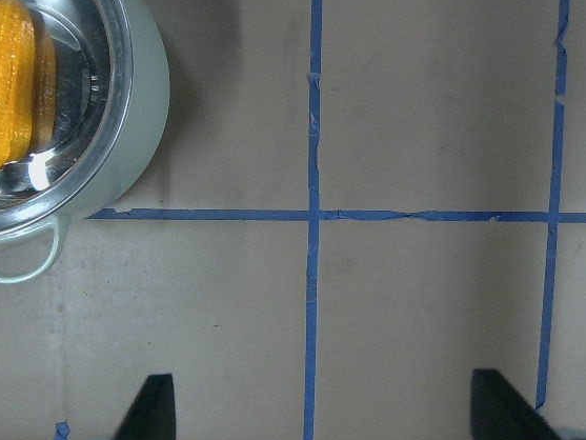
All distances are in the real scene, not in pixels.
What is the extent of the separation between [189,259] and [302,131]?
16.4 cm

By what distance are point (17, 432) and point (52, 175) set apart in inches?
10.56

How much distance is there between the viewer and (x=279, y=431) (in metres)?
0.495

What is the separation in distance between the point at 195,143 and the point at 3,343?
0.881ft

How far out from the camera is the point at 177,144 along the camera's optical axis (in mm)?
457

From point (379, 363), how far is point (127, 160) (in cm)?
31.0

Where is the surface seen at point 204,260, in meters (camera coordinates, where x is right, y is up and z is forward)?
(-0.086, -0.039, 0.471)

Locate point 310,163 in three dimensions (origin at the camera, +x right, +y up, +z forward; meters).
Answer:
(0.017, 0.054, 0.466)

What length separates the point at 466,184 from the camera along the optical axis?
1.560ft

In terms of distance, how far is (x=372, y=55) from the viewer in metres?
0.456

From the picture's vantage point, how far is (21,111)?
0.374 metres

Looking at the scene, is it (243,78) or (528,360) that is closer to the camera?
(243,78)

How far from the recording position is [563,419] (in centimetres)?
50.9

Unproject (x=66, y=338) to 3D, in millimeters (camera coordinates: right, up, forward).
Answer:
(-220, -115, 473)

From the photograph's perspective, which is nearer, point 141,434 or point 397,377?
point 141,434

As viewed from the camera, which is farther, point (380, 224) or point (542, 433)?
point (380, 224)

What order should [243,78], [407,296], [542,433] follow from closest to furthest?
[542,433] < [243,78] < [407,296]

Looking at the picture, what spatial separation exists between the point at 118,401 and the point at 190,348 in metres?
0.089

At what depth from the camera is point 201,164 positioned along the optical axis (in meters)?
0.460

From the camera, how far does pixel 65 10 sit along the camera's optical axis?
38.9 cm

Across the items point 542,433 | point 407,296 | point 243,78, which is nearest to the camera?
point 542,433

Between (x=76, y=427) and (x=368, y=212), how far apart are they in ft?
1.175

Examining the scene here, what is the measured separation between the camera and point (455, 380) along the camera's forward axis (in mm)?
498
